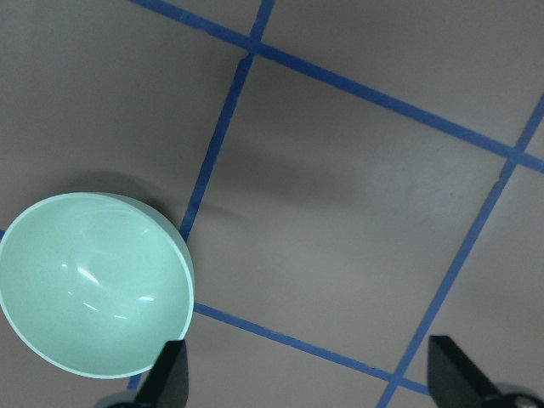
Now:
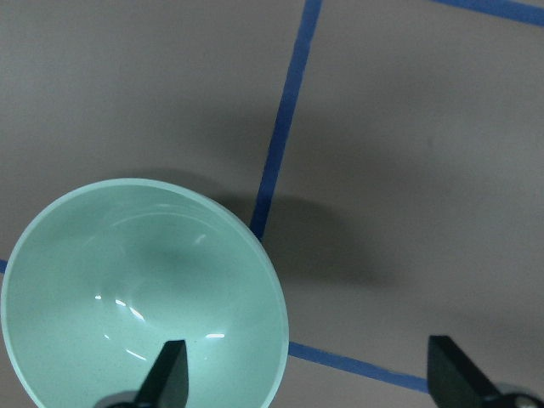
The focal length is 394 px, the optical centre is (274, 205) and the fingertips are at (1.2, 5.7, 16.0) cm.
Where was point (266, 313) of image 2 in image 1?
[180, 290]
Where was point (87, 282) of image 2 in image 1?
[56, 251]
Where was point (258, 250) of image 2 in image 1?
[177, 251]
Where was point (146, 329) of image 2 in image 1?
[98, 288]
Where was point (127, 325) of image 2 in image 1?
[84, 284]
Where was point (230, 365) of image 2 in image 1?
[155, 320]
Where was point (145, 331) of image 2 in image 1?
[98, 290]
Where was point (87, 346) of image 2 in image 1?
[54, 297]
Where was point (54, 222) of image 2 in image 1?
[34, 215]
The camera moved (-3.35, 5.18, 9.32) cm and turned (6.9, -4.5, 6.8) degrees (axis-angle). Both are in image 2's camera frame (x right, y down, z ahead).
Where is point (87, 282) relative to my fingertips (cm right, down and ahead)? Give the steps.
Match in image 1: (56, 251)
Lens distortion: small
Corrected for the turn = (56, 251) rotated by (-6.9, 4.5, -6.8) degrees = (100, 321)
Shift in y = 321 - 282 = 39 px
Pixels from centre = 321 - 205 = 116 px
Depth = (focal length * move down - pixels from centre * move ahead) / shift = (394 * 5.18 - 116 * 9.32) / 39 = (2040.92 - 1081.12) / 39 = 959.8 / 39 = 24.6 cm
Right of the camera = (x - centre x) * depth / focal length = (87 - 274) * 24.6 / 394 = -11.7 cm
Down from the camera = (y - centre y) * depth / focal length = (282 - 205) * 24.6 / 394 = 4.8 cm
From the fingertips = (right, down, depth) - fingertips = (-11.7, 4.8, 24.6) - (1.2, 5.7, 16.0) = (-12.9, -0.9, 8.6) cm
Between the fingers? no
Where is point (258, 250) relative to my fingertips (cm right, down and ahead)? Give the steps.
Match in image 1: (177, 251)
Lens distortion: small
Corrected for the turn = (177, 251) rotated by (-6.9, 4.5, -6.8) degrees = (216, 308)
Shift in y = 308 - 250 = 58 px
Pixels from centre = 308 - 205 = 103 px
Depth = (focal length * move down - pixels from centre * move ahead) / shift = (394 * 5.18 - 103 * 9.32) / 58 = (2040.92 - 959.96) / 58 = 1080.96 / 58 = 18.6 cm
Right of the camera = (x - centre x) * depth / focal length = (258 - 274) * 18.6 / 394 = -0.8 cm
Down from the camera = (y - centre y) * depth / focal length = (250 - 205) * 18.6 / 394 = 2.1 cm
From the fingertips = (right, down, depth) - fingertips = (-0.8, 2.1, 18.6) - (1.2, 5.7, 16.0) = (-2.0, -3.6, 2.6) cm
Between the fingers? no
